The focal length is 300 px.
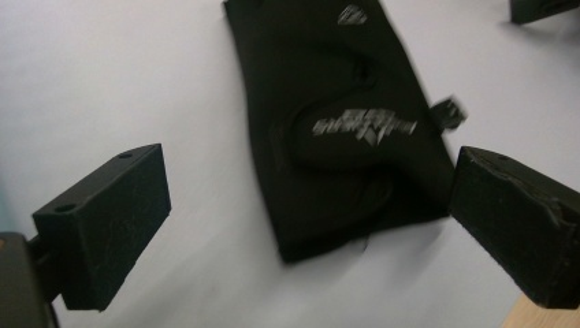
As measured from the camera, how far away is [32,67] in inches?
6.78

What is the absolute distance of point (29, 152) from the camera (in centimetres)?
14.9

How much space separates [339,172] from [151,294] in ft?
0.313

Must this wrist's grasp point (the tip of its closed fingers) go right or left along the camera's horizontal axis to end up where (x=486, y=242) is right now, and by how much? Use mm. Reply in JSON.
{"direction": "right", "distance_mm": 36}

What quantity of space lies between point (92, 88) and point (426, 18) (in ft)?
0.790

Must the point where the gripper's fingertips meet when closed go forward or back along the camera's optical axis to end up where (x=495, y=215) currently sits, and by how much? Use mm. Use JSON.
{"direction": "back", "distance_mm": 46}

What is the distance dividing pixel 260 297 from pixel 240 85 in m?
0.121

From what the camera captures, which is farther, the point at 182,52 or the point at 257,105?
the point at 182,52

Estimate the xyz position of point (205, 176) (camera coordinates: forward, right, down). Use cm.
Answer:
(15.4, -4.4, 0.7)

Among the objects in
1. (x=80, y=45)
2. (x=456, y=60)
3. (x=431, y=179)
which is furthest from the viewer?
(x=456, y=60)

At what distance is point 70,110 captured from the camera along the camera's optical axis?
163 mm

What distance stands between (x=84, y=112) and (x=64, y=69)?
3.6 cm

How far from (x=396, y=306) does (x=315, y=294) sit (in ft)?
0.123

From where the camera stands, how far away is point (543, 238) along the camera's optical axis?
5.4 cm

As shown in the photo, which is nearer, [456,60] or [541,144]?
[541,144]

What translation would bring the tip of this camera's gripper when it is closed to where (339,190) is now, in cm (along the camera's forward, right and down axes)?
(0.9, 1.0, 0.9)

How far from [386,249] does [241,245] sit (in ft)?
0.233

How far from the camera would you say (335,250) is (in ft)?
0.469

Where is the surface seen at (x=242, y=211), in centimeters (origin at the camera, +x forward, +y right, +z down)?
(14.7, -2.3, 2.3)

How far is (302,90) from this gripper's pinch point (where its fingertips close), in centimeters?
4.3

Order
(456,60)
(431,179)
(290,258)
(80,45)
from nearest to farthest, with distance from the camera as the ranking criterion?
(431,179)
(290,258)
(80,45)
(456,60)

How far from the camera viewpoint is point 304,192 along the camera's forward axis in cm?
12.1

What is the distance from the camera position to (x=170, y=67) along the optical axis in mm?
184

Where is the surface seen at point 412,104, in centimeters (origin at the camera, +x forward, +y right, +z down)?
(13.6, 5.6, -2.7)

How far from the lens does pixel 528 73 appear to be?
8.64 inches

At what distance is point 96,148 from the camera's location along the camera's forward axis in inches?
6.06

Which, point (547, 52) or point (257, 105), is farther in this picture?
point (547, 52)
